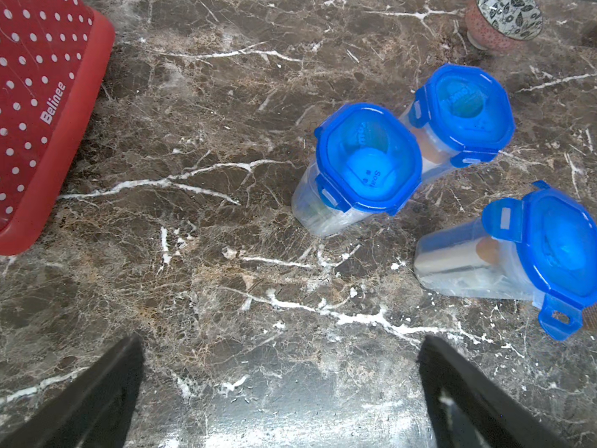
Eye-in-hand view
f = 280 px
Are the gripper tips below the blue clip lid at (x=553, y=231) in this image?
Yes.
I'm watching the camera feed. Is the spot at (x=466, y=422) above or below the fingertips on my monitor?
The spot at (x=466, y=422) appears below the fingertips in the shot.
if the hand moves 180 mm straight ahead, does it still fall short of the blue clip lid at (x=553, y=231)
no
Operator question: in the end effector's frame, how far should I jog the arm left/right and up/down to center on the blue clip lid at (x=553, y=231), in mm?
Go 216 mm to the right and 38 mm down.
